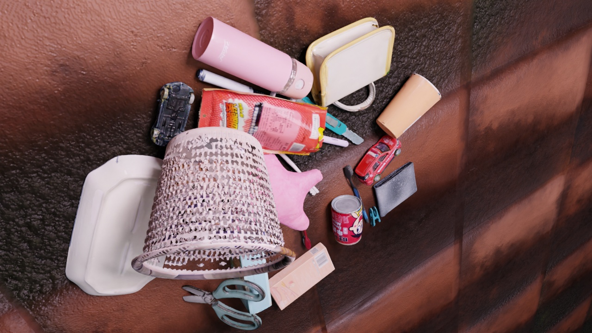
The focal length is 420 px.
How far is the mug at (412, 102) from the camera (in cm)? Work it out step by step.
Opposite edges: (382, 130), (430, 82)
True span across the view ≈ 14.0 cm
Span in the image = √((430 - 382)² + (130 - 82)²) = 68 px
Distance = focal length × true span / span in the image = 420 × 14.0 / 68 = 86.5 cm
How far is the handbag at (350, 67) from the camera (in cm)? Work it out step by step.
Opposite edges: (306, 66), (394, 31)
True span across the view ≈ 17.5 cm
Span in the image = √((394 - 306)² + (66 - 31)²) = 95 px
Distance = focal length × true span / span in the image = 420 × 17.5 / 95 = 77.4 cm
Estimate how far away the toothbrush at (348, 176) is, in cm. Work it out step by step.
Opposite edges: (346, 165), (366, 222)
True span across the view ≈ 13.6 cm
Span in the image = √((366 - 346)² + (222 - 165)²) = 60 px
Distance = focal length × true span / span in the image = 420 × 13.6 / 60 = 95.2 cm
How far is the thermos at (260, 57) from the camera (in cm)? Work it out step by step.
Opposite edges: (195, 34), (309, 91)
True span across the view ≈ 20.3 cm
Span in the image = √((309 - 195)² + (91 - 34)²) = 127 px
Distance = focal length × true span / span in the image = 420 × 20.3 / 127 = 67.1 cm
